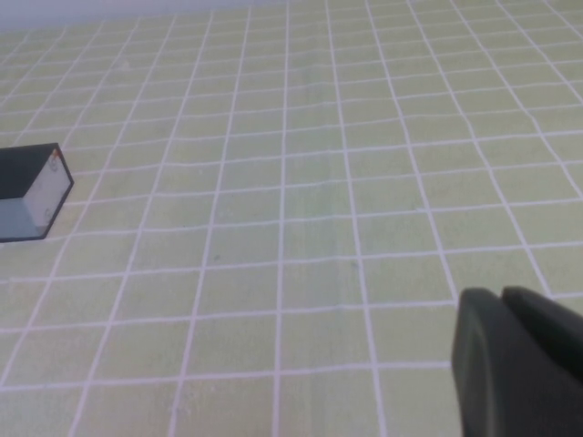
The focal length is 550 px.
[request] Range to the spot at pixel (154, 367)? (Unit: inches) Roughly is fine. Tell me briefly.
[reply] The spot at pixel (154, 367) appears at a camera distance of 11 in.
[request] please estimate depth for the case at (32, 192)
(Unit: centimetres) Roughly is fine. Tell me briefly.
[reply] The estimated depth of the case at (32, 192) from the camera is 38 cm.
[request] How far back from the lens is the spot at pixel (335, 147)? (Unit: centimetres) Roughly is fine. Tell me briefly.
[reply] The spot at pixel (335, 147) lies at roughly 43 cm from the camera.
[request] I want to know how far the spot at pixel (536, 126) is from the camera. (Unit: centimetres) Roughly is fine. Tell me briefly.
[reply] From where the picture was taken, the spot at pixel (536, 126) is about 43 cm away.
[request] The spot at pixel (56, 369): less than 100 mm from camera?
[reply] no
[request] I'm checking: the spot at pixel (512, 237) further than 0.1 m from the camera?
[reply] yes
